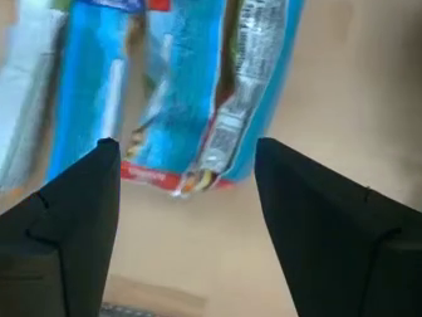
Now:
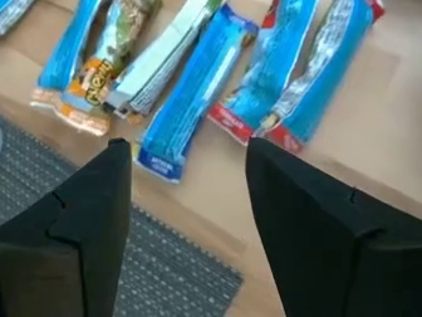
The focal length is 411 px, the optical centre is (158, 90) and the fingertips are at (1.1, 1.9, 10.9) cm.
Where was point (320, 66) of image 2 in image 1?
[258, 79]
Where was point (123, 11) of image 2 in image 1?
out of view
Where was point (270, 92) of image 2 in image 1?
[192, 125]
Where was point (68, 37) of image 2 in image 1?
out of view
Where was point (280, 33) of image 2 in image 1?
[187, 29]
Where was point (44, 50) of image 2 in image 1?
out of view
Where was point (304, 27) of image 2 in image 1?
[220, 5]
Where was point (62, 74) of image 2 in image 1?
out of view
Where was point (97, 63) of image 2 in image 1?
out of view
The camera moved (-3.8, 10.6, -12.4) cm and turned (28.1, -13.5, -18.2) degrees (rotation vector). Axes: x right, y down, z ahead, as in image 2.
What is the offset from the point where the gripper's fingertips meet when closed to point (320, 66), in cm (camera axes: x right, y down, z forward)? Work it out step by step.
Same point in image 1: (258, 79)
Lens distortion: small
Without the rotation = (258, 79) rotated by (-28.1, 13.5, 18.2) degrees = (354, 364)
Parallax in y = 364 - 66 = 298 px
Pixels from centre = 364 - 90 = 274 px
Depth = (focal length * move down - pixels from centre * move ahead) / parallax = (411 * 10.6 - 274 * (-12.4)) / 298 = (4356.6 - (-3397.6)) / 298 = 7754.2 / 298 = 26.0 cm
Right of the camera: about 10.4 cm
Down from the camera: about -1.5 cm
Offset = (right, down, depth) - fingertips = (10.4, -1.5, 26.0) - (1.1, 1.9, 10.9) = (9.3, -3.4, 15.1) cm
Between the fingers? no
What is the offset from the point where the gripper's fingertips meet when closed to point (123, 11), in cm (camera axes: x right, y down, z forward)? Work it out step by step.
Same point in image 1: out of view, so can't triangulate
Depth by eye: about 31.9 cm
Right of the camera = (x - centre x) * depth / focal length = (123 - 158) * 31.9 / 411 = -2.7 cm
Down from the camera = (y - centre y) * depth / focal length = (11 - 90) * 31.9 / 411 = -6.1 cm
Offset = (right, down, depth) - fingertips = (-2.7, -6.1, 31.9) - (1.1, 1.9, 10.9) = (-3.8, -8.0, 21.0) cm
Between the fingers? no
